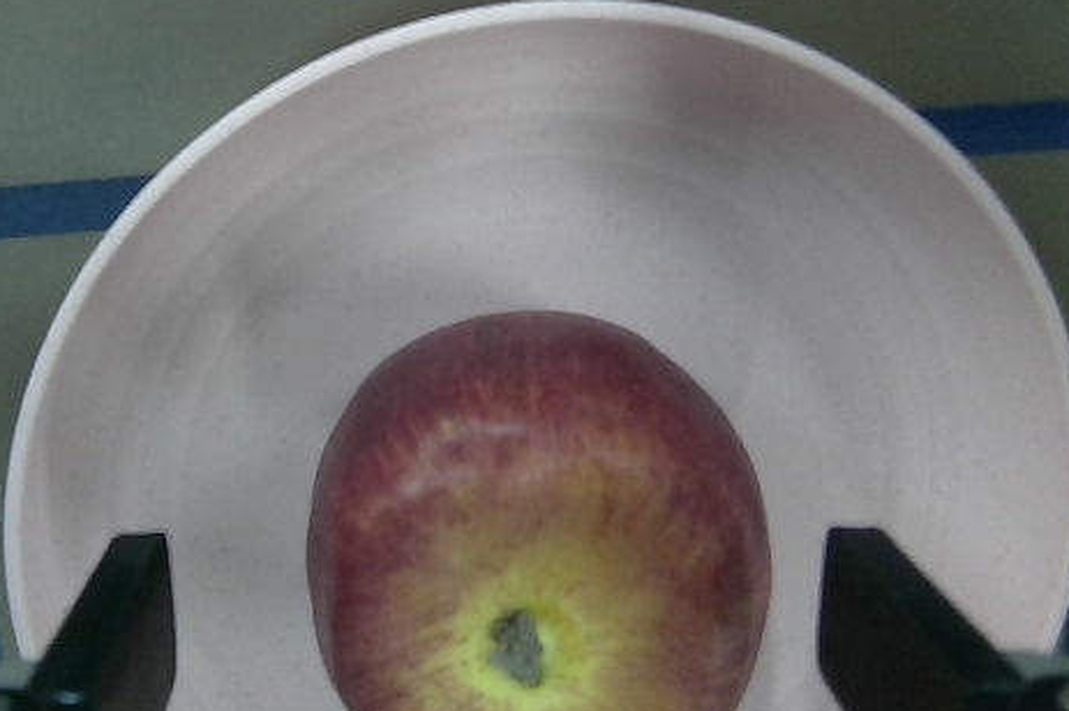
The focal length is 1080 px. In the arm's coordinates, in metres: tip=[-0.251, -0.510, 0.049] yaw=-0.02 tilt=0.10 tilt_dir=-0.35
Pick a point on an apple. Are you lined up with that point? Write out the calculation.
Apple: at (536, 589)
Spot straight below the gripper: (493, 558)
Gap right in the image ≈ 0.005 m
Gap up in the image ≈ 0.000 m
Image right, in the arm's axes = (cos(yaw), sin(yaw)) = (cos(-0.02), sin(-0.02)) = (1.000, -0.020)
Image up, in the arm's axes = (-sin(yaw), cos(yaw)) = (0.020, 1.000)
Move = gap right · image right + gap up · image up = 0.005 · (1.000, -0.020) + 0.000 · (0.020, 1.000) = (0.005, 0.000) m
Target = tip + move = (-0.251, -0.510) + (0.005, 0.000) = (-0.246, -0.510) m
Distance to move = √(0.005² + 0.000²) = 0.005 m
Lined up (within 0.02 m)? 0.005 < 0.02, so yes
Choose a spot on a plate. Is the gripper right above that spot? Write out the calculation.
Plate: at (582, 139)
Spot straight below the gripper: (493, 558)
Gap right in the image ≈ 0.024 m
Gap up in the image ≈ 0.055 m
Image right, in the arm's axes = (cos(yaw), sin(yaw)) = (cos(-0.02), sin(-0.02)) = (1.000, -0.020)
Image up, in the arm's axes = (-sin(yaw), cos(yaw)) = (0.020, 1.000)
Move = gap right · image right + gap up · image up = 0.024 · (1.000, -0.020) + 0.055 · (0.020, 1.000) = (0.025, 0.055) m
Target = tip + move = (-0.251, -0.510) + (0.025, 0.055) = (-0.226, -0.455) m
Distance to move = √(0.025² + 0.055²) = 0.060 m
Lined up (within 0.02 m)? 0.060 ≥ 0.02, so no
